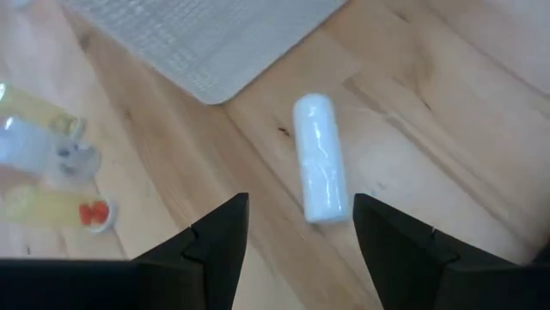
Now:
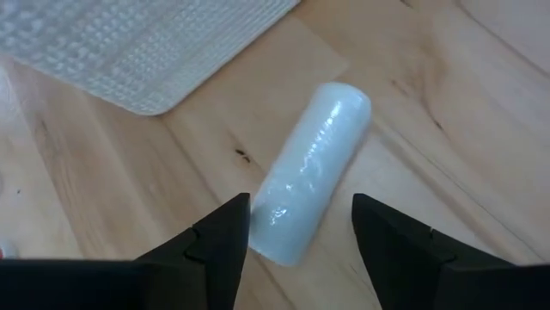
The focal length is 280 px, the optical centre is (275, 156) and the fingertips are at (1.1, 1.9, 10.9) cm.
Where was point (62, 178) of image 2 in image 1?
[145, 152]
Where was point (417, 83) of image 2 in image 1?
[411, 77]
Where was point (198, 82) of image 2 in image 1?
[251, 77]
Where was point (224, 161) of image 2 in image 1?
[270, 136]
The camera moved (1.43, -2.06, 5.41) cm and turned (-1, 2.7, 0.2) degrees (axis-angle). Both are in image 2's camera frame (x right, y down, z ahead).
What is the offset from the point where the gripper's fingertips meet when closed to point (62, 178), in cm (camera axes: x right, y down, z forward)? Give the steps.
Same point in image 1: (145, 152)
Lens distortion: small
With the camera's turn undone = (145, 152) rotated by (1, -2.7, -0.2) degrees = (129, 147)
Parallax in x = 129 - 62 = 67 px
Pixels from centre = 129 - 275 = -146 px
Depth = (focal length * move right - pixels from centre * move ahead) / parallax = (280 * 1.43 - (-146) * 5.41) / 67 = (400.4 - (-789.86)) / 67 = 1190.26 / 67 = 17.8 cm
Right of the camera ~ -13.7 cm
Down from the camera ~ 1.5 cm
From the fingertips = (right, down, depth) - fingertips = (-13.7, 1.5, 17.8) - (1.1, 1.9, 10.9) = (-14.8, -0.4, 6.9) cm
Would the fingertips close on that exact spot? no
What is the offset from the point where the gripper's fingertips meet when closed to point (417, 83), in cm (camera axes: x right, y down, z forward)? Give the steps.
Same point in image 1: (411, 77)
Lens distortion: small, but there's too little parallax to triangulate reliably
Depth by eye ~ 13.4 cm
Right of the camera = (x - centre x) * depth / focal length = (417 - 275) * 13.4 / 280 = 6.8 cm
Down from the camera = (y - centre y) * depth / focal length = (83 - 156) * 13.4 / 280 = -3.5 cm
From the fingertips = (right, down, depth) - fingertips = (6.8, -3.5, 13.4) - (1.1, 1.9, 10.9) = (5.7, -5.4, 2.5) cm
Would the fingertips close on that exact spot? no
